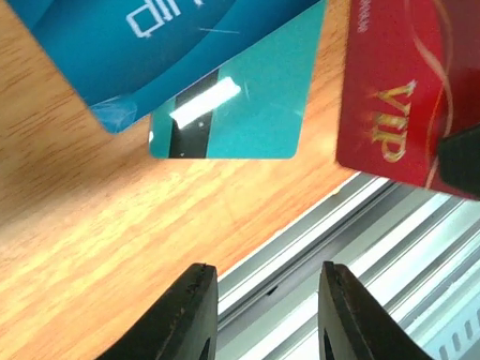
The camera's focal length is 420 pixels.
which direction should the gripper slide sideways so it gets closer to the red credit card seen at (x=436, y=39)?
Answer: right
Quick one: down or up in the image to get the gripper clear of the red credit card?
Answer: down
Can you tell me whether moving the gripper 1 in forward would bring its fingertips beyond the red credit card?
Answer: no
